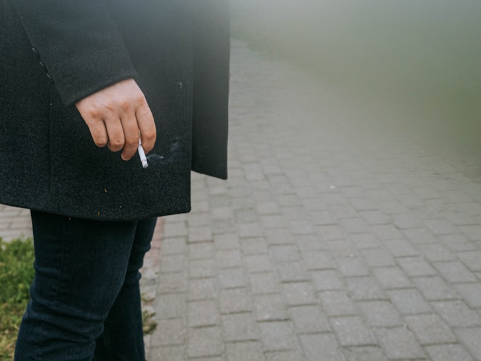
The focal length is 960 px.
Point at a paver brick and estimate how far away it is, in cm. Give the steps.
Location: (429, 329)
Opposite edges: (403, 318), (455, 340)
Size in pixels = √((455 − 403)² + (340 − 318)²) = 56 px
Physical size ≈ 17.8 cm
Depth = focal length × physical size / size in pixels = 960 × 17.8 / 56 = 305.1 cm
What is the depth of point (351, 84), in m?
1.568
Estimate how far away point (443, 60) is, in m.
1.444
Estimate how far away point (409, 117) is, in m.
1.499
